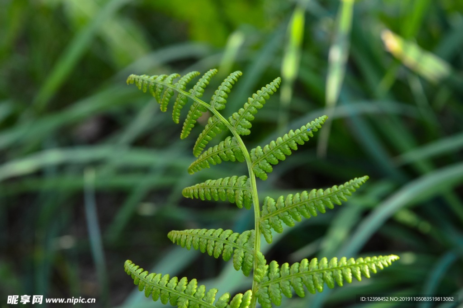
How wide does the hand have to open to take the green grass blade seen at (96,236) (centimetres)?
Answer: 0.9 cm.
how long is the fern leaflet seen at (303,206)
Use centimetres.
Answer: 4.2 cm.
